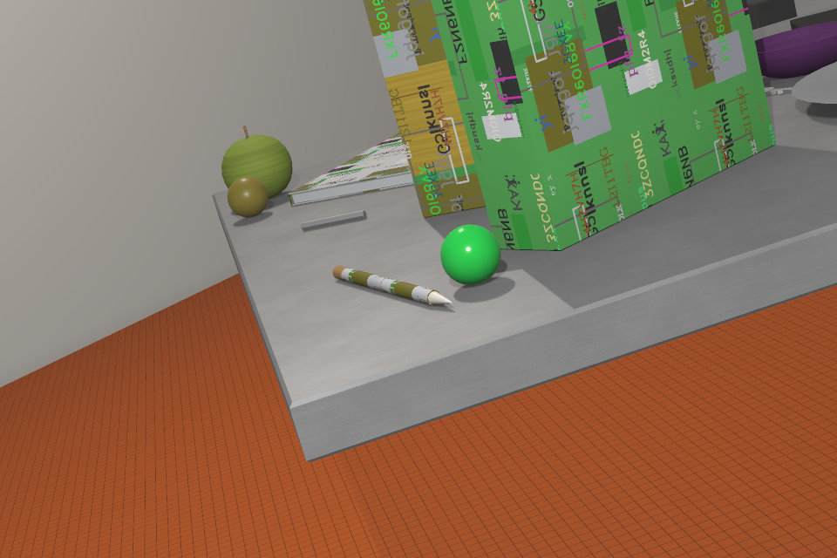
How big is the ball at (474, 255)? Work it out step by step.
Actual size: about 3.1 cm
Endpoints: (440, 255), (500, 255)
Apparent size = 500 - 440 = 60 px
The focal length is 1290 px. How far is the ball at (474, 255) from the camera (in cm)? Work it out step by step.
Depth = focal length * actual size / apparent size = 1290 * 3.1 / 60 = 66.7 cm
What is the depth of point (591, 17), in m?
0.709
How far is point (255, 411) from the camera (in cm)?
291.1
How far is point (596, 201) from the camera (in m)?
0.716
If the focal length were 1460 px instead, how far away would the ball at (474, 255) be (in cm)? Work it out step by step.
Depth = focal length * actual size / apparent size = 1460 * 3.1 / 60 = 75.4 cm
